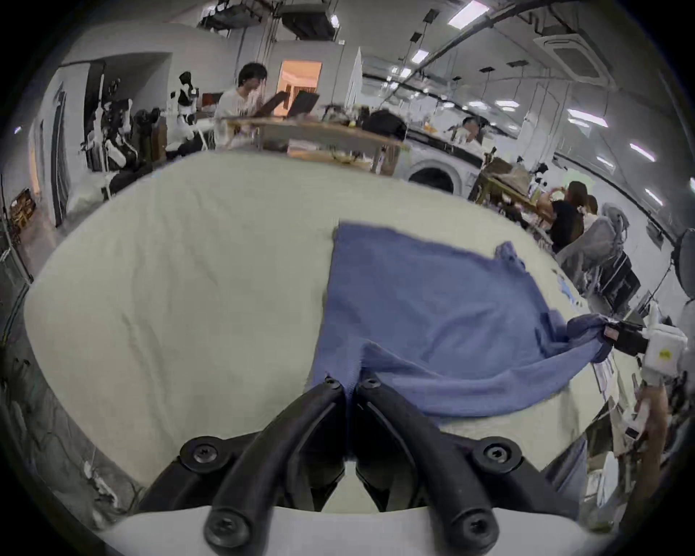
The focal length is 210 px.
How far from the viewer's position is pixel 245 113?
0.756 m

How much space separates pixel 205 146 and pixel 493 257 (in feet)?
6.669

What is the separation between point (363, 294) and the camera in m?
0.271

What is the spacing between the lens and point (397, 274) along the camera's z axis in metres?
0.311

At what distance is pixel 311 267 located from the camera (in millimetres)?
303

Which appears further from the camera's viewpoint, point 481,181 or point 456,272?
point 481,181

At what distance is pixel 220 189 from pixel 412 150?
1.120 meters

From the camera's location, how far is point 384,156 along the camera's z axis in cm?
117.0

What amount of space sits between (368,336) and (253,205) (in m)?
0.363

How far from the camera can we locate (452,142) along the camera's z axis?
3.341ft

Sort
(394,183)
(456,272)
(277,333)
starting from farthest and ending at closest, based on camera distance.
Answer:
(394,183), (456,272), (277,333)

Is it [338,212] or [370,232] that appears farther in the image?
[338,212]

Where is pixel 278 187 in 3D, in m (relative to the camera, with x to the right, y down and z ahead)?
(-0.186, -0.244, 0.500)

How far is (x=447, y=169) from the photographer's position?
113.0cm

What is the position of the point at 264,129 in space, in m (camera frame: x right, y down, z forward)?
(-0.506, -0.913, 0.976)

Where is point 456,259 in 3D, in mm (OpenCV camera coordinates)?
(225, -39, 386)

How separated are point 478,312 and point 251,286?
0.339 metres

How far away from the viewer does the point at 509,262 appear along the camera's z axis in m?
0.427

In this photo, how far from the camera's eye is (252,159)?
0.694 m

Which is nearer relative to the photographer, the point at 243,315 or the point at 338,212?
the point at 243,315

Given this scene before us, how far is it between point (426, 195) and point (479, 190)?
834 mm

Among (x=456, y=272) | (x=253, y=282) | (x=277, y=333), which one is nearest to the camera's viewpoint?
(x=277, y=333)

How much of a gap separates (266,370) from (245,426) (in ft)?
0.200
